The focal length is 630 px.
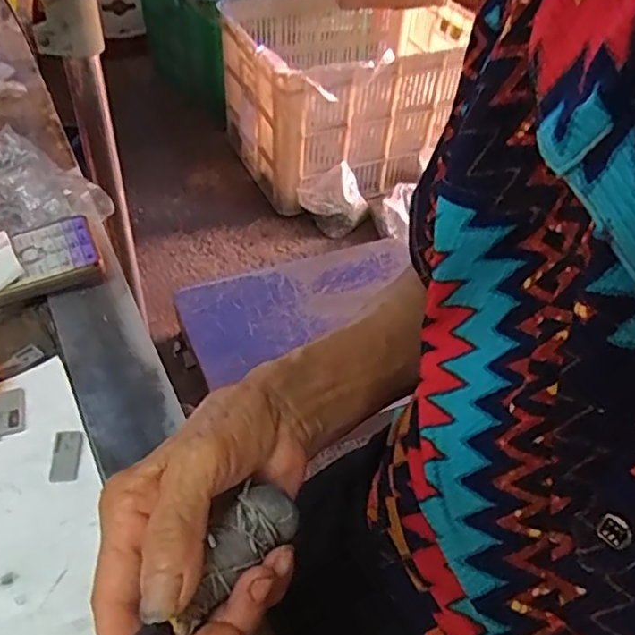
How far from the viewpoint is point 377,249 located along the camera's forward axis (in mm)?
1366

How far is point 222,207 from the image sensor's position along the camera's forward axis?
1.71 metres

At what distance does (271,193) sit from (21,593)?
1465 millimetres

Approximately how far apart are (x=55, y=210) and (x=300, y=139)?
111.8cm

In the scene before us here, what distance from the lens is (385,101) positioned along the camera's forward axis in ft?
5.03

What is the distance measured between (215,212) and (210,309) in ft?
1.82

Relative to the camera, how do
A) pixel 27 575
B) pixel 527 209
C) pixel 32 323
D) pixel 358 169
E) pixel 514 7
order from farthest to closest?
pixel 358 169, pixel 32 323, pixel 27 575, pixel 527 209, pixel 514 7

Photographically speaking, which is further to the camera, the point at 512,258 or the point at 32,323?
the point at 32,323

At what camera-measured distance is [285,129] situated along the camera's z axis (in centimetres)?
150.1

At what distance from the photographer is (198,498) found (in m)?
0.22

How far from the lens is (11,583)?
11.01 inches

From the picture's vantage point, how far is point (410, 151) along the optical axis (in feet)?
5.54

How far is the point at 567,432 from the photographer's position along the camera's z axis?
0.23m

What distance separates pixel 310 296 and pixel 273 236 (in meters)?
0.40

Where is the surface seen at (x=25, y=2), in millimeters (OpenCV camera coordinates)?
(-273, -294, 592)

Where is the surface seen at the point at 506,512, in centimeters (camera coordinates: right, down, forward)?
(7.8, 8.1, 26.0)

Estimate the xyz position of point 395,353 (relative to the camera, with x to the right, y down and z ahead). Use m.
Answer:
(0.044, 0.021, 0.356)

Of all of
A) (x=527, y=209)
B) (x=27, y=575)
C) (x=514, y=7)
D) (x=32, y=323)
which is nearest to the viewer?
(x=514, y=7)

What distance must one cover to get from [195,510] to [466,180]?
164 millimetres

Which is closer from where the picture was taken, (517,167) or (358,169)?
(517,167)

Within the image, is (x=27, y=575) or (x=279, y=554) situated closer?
(x=279, y=554)

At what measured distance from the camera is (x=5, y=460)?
0.33m

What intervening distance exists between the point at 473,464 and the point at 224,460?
0.359ft
